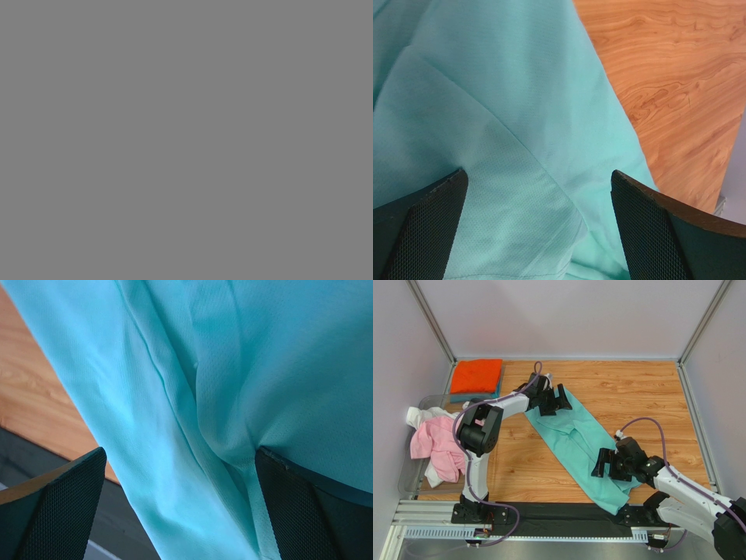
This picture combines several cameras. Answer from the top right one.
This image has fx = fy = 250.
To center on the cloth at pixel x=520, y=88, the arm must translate left.
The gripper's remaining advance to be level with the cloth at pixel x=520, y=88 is 5cm.
